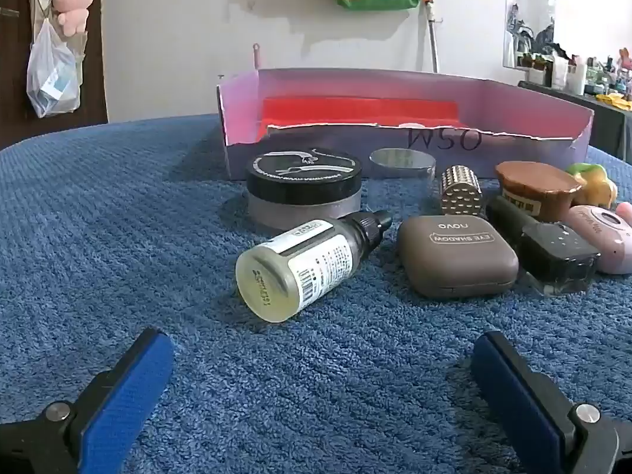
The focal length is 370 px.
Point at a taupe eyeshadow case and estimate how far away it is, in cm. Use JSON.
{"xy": [457, 255], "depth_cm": 13.6}
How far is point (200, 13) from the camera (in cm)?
119.9
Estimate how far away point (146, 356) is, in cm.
8.9
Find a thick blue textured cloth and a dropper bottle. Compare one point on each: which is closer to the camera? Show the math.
Thick blue textured cloth: pixel (100, 267), depth ~ 15.3 cm
Dropper bottle: pixel (306, 261), depth ~ 12.3 cm
Compare the depths: 12.3 < 15.3
Answer: dropper bottle
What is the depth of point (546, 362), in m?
0.103
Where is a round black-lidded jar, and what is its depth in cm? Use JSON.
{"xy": [303, 188], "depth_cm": 17.3}
